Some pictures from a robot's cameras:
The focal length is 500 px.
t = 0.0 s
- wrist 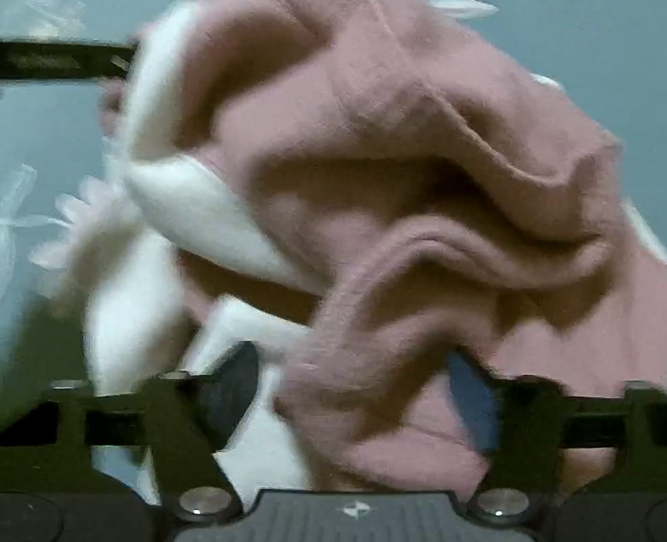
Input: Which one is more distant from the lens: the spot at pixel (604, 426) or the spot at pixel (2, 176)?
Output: the spot at pixel (2, 176)
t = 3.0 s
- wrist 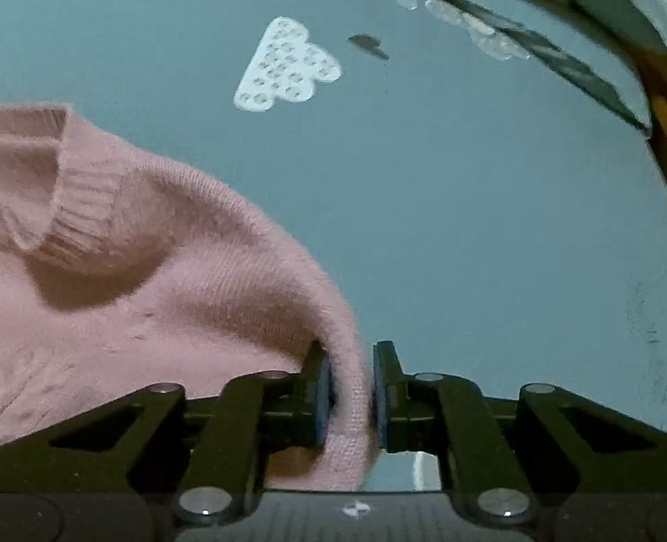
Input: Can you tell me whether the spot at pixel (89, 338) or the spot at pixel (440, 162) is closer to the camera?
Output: the spot at pixel (89, 338)
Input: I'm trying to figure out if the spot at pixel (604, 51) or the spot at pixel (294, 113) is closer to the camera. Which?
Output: the spot at pixel (294, 113)
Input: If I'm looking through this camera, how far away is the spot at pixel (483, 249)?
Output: about 0.353m
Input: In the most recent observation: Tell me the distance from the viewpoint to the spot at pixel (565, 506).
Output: about 0.054m
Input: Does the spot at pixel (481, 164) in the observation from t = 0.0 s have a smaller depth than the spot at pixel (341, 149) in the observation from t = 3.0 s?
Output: yes
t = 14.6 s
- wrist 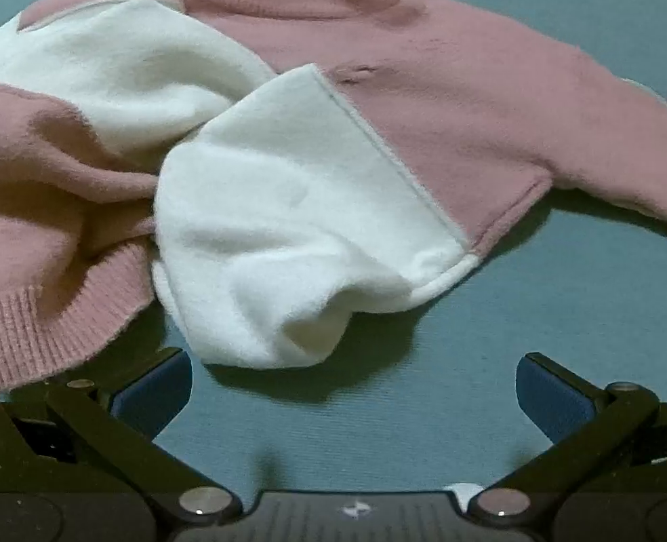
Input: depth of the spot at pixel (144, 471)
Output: about 0.067m
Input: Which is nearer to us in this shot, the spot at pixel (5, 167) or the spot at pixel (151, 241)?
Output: the spot at pixel (5, 167)
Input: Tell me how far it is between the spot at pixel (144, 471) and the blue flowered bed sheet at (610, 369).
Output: about 0.231m
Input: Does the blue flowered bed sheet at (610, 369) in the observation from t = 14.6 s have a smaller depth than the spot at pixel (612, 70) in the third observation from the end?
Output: yes
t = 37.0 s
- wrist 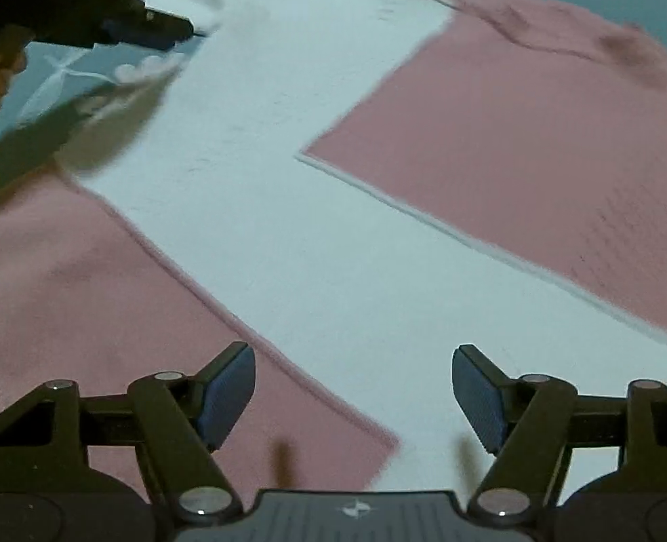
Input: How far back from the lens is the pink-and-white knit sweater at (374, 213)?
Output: about 0.258m
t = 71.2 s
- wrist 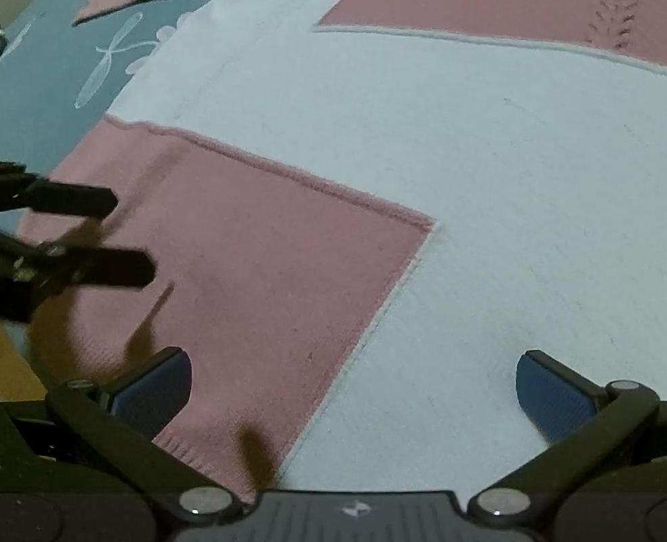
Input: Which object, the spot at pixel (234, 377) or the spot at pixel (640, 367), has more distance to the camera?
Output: the spot at pixel (234, 377)
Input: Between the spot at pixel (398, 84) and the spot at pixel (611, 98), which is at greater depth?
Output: the spot at pixel (398, 84)
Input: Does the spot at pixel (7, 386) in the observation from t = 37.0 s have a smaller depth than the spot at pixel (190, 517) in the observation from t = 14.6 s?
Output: no
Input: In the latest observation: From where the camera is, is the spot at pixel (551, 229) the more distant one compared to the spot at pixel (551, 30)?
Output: no
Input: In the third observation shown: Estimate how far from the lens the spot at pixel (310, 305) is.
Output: about 0.180m
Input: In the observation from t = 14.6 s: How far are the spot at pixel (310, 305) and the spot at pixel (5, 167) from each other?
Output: about 0.143m
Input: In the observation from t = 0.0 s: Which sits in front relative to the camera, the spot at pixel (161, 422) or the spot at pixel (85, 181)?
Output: the spot at pixel (161, 422)
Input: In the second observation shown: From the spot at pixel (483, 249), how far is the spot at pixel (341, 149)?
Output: about 0.124m
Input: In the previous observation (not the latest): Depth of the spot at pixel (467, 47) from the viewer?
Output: about 0.335m
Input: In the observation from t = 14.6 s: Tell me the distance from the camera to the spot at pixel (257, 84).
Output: about 0.242m
